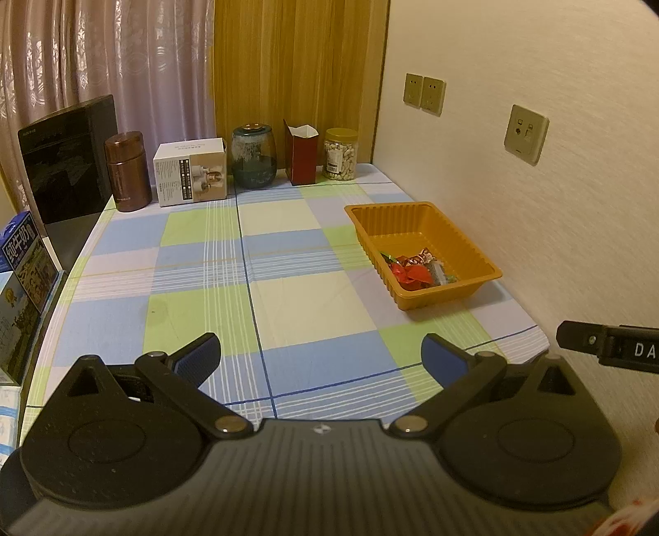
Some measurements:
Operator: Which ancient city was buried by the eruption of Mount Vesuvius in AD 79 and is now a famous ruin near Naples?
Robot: The city was Pompeii.
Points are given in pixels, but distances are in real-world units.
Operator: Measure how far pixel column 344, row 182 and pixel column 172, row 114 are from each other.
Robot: around 115.7 centimeters
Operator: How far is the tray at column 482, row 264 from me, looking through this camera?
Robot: around 51.2 centimeters
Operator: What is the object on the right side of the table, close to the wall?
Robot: It is an orange-yellow plastic basket or tray with a few small items in it.
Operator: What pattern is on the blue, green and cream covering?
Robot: Checks with thin stripes
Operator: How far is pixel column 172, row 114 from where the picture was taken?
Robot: around 139.7 centimeters
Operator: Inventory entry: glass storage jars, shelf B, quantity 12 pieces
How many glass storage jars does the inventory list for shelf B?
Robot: The inventory lists 12 pieces.
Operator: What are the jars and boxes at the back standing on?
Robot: A table with a cloth
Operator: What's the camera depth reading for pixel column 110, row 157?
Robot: around 60.9 centimeters
